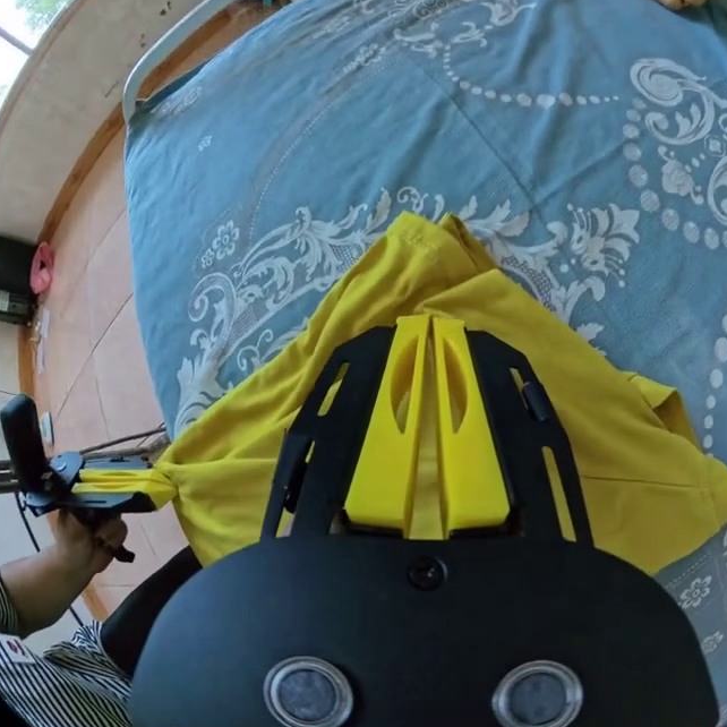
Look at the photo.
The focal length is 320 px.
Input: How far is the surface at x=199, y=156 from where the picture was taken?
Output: 51.4 cm
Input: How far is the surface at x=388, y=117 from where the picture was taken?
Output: 37.0 cm
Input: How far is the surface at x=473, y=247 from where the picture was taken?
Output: 31.7 cm
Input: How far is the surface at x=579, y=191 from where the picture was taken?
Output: 27.6 cm
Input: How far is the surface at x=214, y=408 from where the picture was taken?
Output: 41.6 cm
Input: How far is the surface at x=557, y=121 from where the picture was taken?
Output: 28.0 cm
